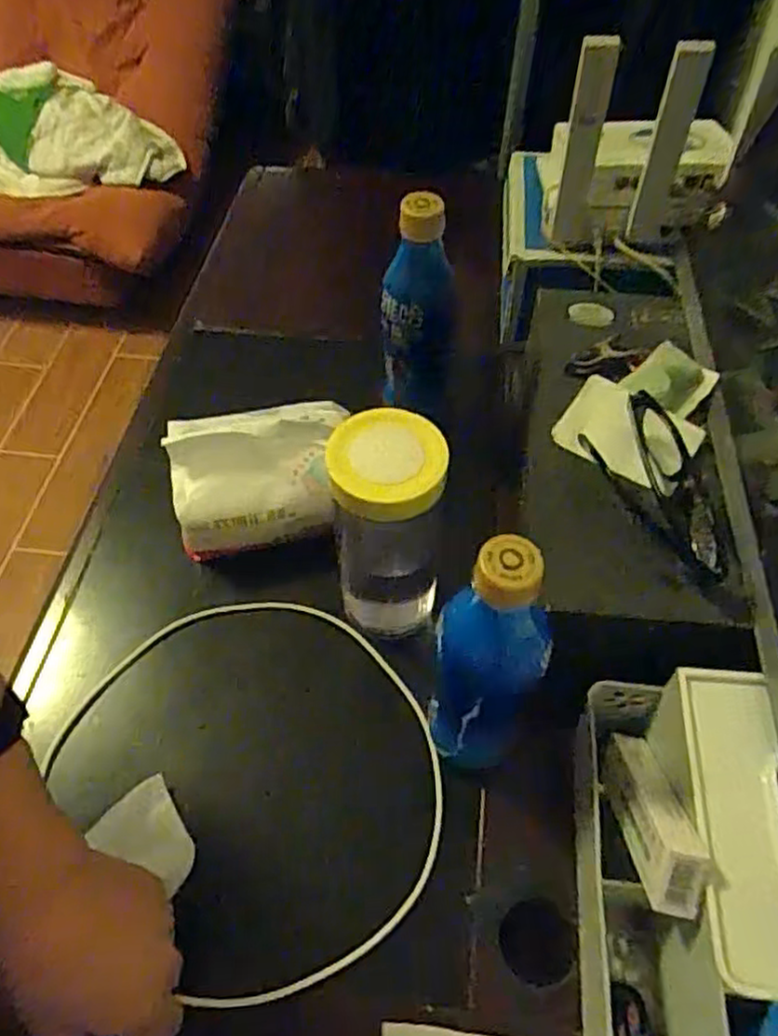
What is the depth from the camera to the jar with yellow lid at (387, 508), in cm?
48.4
